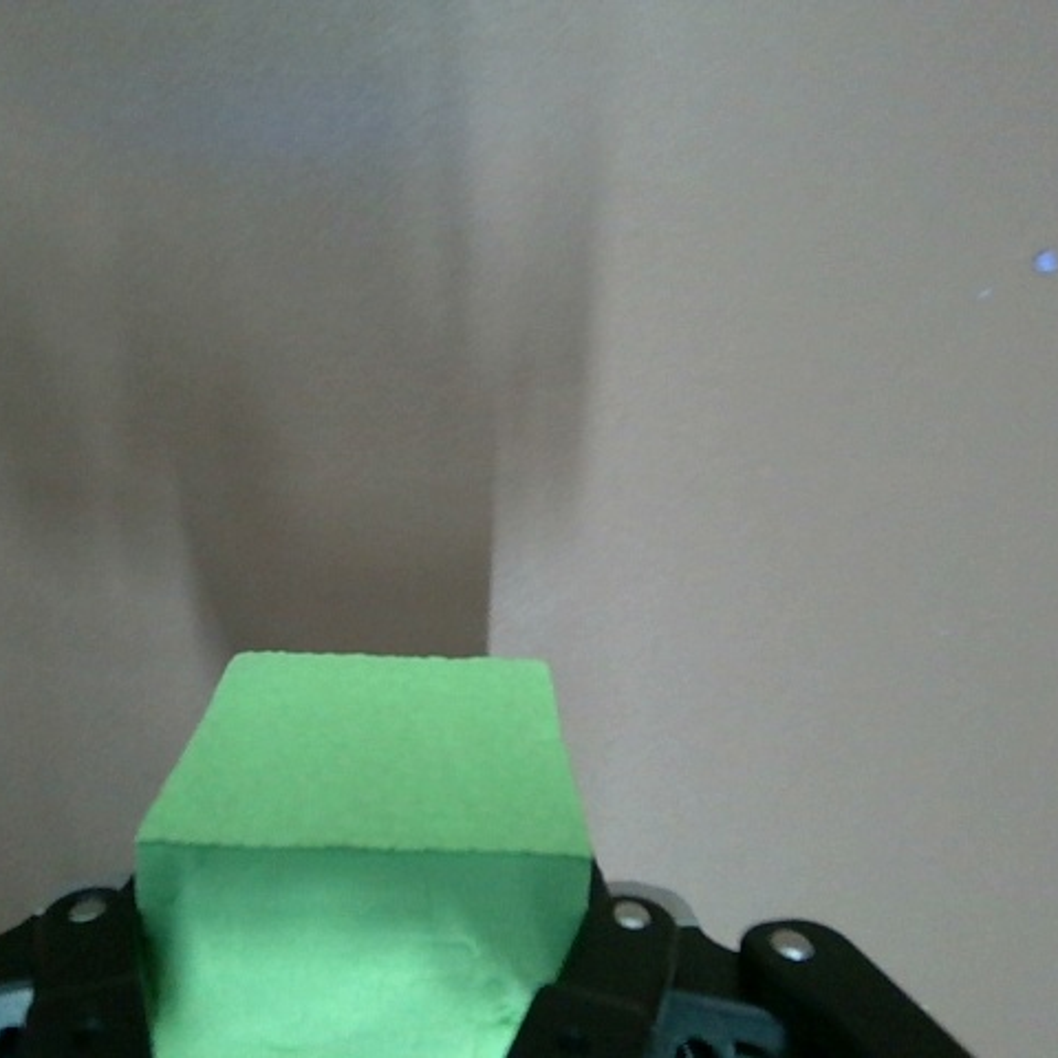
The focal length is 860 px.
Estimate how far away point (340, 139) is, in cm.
17.6
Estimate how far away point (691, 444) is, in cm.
20.2
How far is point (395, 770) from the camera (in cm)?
12.6
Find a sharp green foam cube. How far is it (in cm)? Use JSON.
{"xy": [364, 849], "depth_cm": 10.9}
